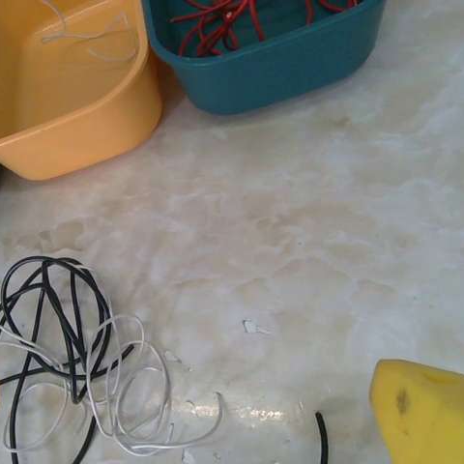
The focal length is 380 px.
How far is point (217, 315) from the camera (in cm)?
23.1
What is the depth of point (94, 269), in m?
0.252
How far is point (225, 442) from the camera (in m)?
0.201
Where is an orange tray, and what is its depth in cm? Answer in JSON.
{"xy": [53, 106], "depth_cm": 35.8}
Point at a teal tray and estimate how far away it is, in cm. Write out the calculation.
Pixel: (301, 58)
Opposite edges: (159, 57), (366, 57)
Span in pixels = 366 − 159 = 207 px
Physical span ≈ 14.0 cm
Distance from the camera = focal length × physical span / span in pixels = 380 × 14.0 / 207 = 25.7 cm
